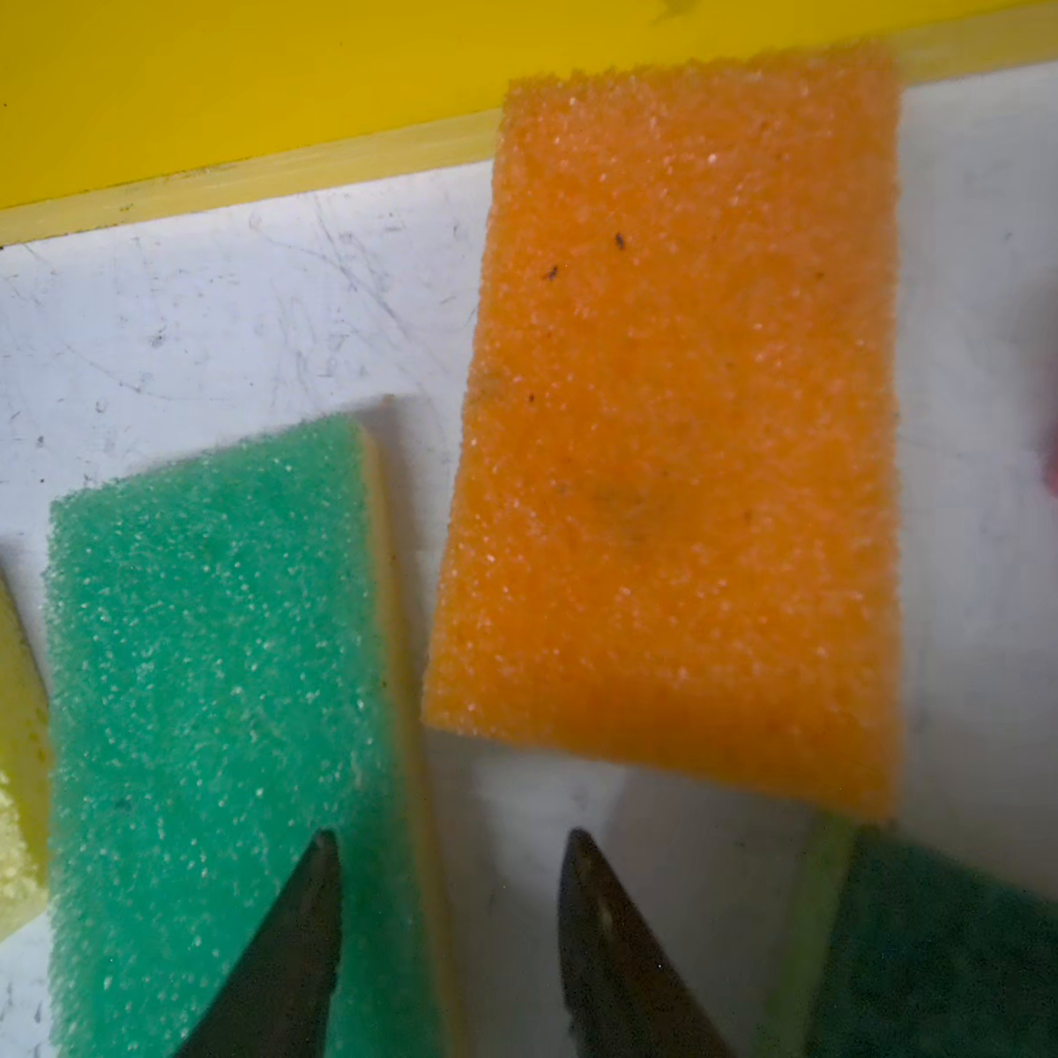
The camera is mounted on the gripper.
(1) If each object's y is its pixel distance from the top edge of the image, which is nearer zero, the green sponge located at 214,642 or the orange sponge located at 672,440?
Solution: the orange sponge
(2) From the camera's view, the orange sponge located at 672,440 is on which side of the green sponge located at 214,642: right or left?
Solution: right
